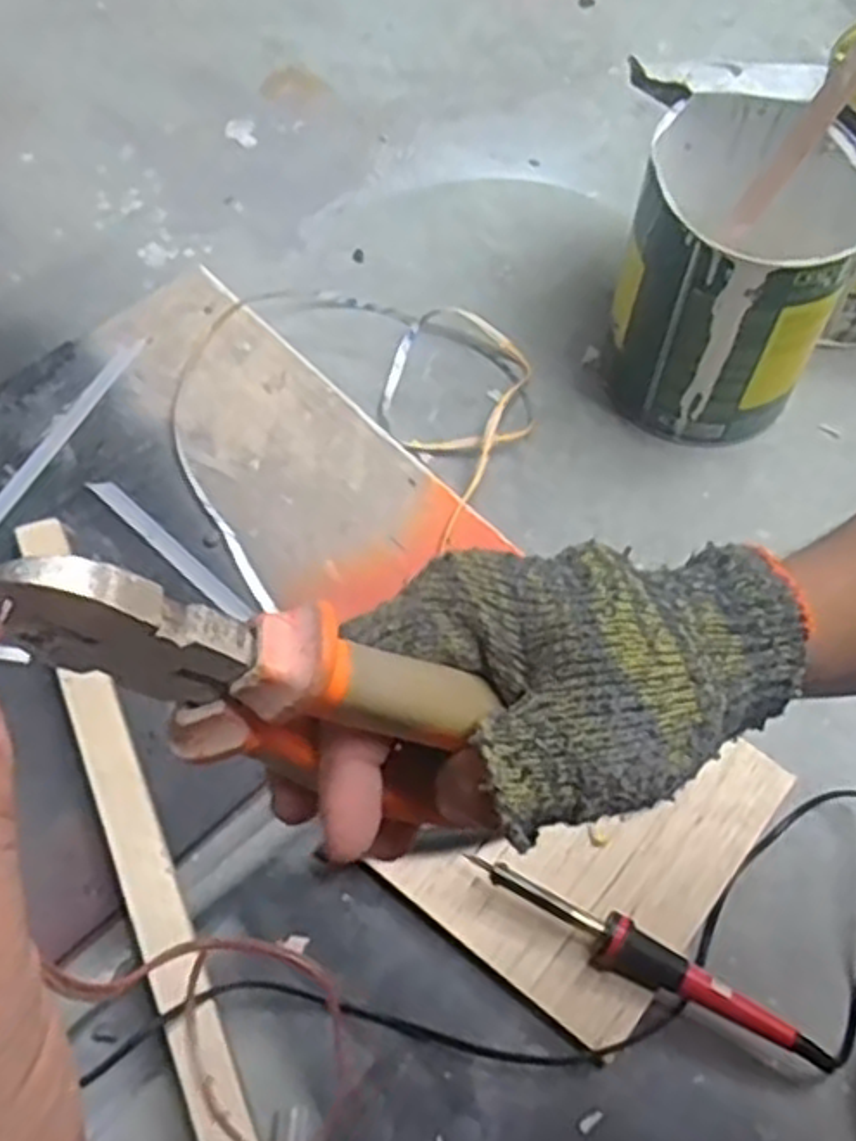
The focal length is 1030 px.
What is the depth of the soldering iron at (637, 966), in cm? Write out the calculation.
Opposite edges: (478, 858), (837, 1068)
Physical size across the line of sight ~ 24.7 cm
Size in the image = sqrt((837 - 478)**2 + (1068 - 858)**2) = 416 px
Depth = focal length * physical size / size in the image = 1030 * 24.7 / 416 = 61.2 cm
